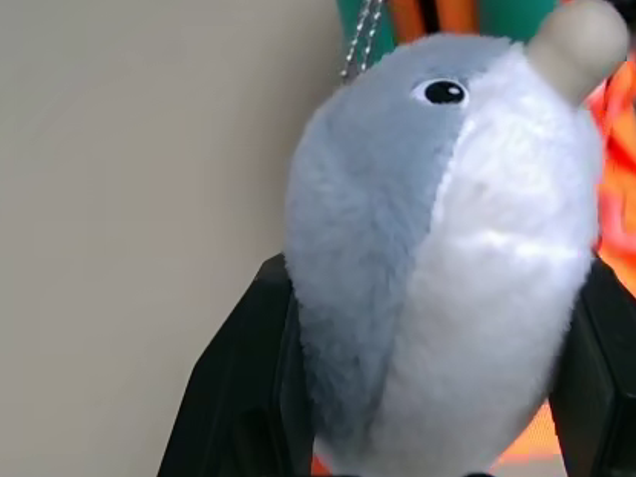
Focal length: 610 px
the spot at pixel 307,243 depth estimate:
9.8 cm
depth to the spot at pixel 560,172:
8.7 cm
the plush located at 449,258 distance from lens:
8.4 cm
